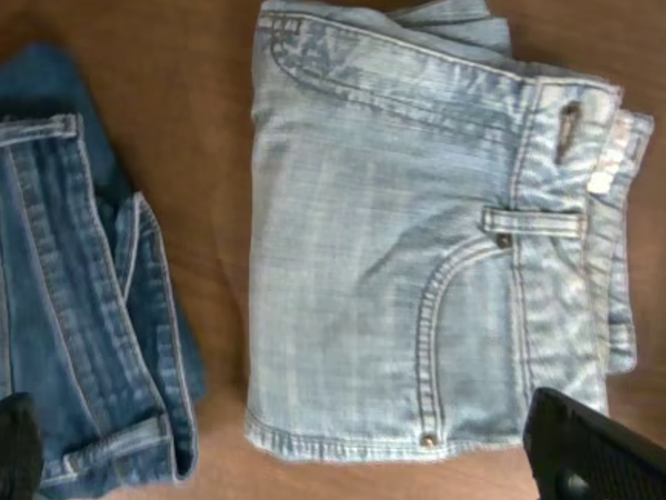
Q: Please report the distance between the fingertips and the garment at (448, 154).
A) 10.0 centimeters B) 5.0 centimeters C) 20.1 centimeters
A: C
